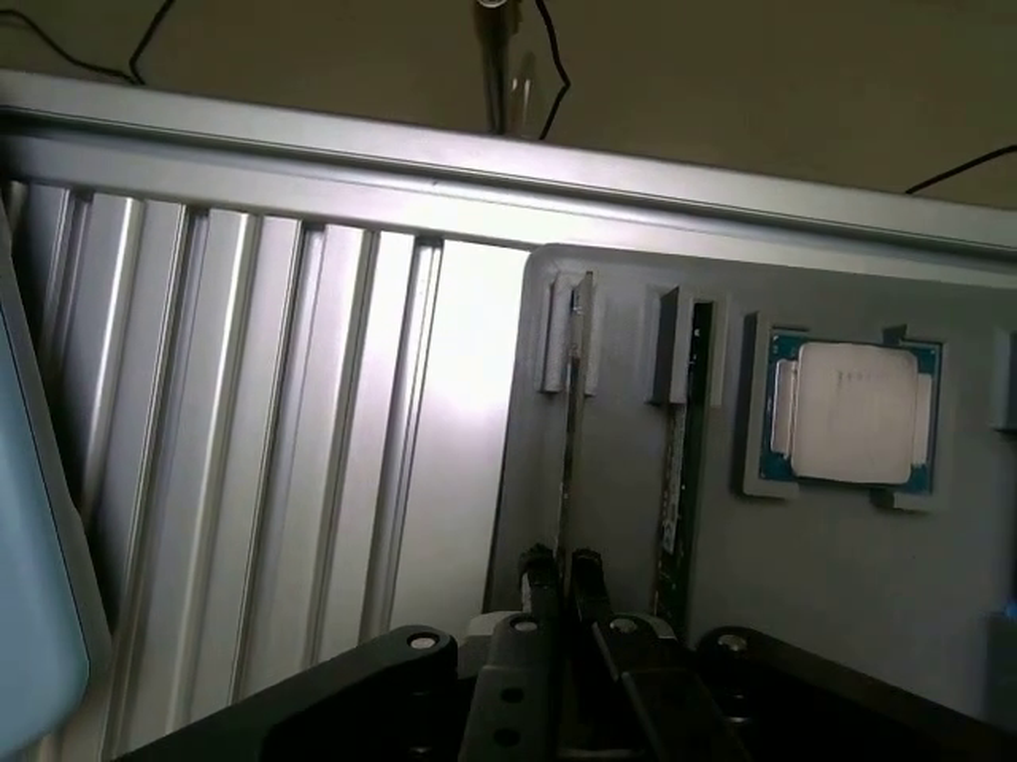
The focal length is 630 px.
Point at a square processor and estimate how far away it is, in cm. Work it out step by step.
Pixel: (849, 405)
Opposite edges: (766, 405), (933, 419)
Size in the image = √((933 - 766)² + (419 - 405)²) = 168 px
Real size ≈ 5.2 cm
Depth = focal length × real size / size in the image = 630 × 5.2 / 168 = 19.5 cm
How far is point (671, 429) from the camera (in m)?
0.199
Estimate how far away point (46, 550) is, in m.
0.171
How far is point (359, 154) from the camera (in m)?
0.209
